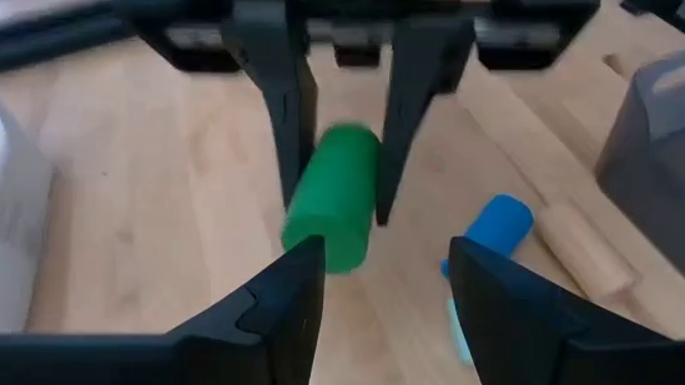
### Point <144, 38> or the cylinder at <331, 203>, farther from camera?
point <144, 38>

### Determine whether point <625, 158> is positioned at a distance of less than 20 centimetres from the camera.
no

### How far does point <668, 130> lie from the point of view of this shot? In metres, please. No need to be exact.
0.23

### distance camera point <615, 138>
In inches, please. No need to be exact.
10

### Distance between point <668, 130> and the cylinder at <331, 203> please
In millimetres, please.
219

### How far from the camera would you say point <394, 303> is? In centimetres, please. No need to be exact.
25

